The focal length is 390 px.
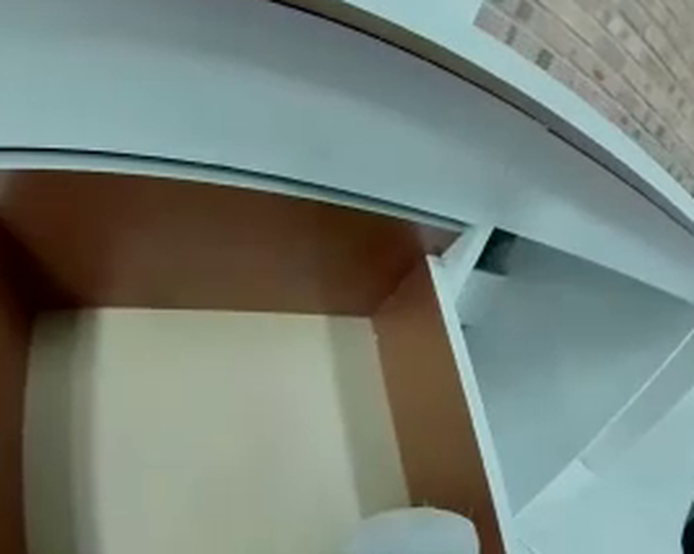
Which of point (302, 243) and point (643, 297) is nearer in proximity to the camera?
point (302, 243)

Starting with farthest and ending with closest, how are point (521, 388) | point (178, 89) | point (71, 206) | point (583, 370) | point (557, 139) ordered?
point (521, 388), point (583, 370), point (557, 139), point (71, 206), point (178, 89)

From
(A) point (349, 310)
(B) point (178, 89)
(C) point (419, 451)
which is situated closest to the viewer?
(B) point (178, 89)

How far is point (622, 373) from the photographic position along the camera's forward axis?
0.592 meters

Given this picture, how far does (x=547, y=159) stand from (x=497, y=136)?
49 millimetres

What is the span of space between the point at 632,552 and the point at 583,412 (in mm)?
572

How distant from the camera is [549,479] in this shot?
2.231 ft

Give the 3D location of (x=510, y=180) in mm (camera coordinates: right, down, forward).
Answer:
(106, -68, 255)

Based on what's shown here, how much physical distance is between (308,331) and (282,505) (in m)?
0.144

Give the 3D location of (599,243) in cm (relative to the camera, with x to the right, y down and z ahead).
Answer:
(22.6, -4.1, 32.2)

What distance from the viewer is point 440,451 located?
25.1cm

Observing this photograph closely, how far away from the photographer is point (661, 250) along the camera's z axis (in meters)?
0.356

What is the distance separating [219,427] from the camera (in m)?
0.261

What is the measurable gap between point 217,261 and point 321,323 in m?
0.114

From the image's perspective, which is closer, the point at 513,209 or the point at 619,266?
the point at 513,209

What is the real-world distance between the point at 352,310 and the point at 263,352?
0.288ft

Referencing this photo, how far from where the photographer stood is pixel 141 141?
18.4 cm

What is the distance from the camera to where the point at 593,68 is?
0.836 meters

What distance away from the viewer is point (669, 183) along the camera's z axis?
8.30 inches

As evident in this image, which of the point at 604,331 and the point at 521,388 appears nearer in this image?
the point at 604,331

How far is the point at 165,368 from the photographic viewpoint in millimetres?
271

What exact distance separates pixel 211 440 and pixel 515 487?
0.788 metres

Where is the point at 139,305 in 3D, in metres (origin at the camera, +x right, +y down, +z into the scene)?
(-0.155, 0.016, 0.286)
